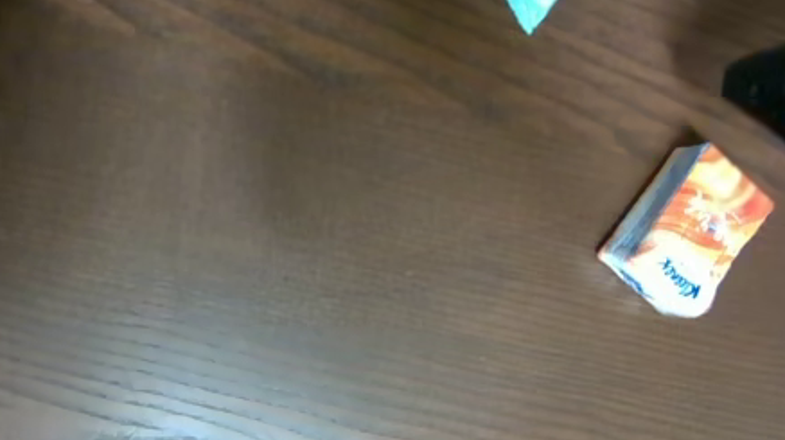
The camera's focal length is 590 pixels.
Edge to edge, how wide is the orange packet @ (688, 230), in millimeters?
73
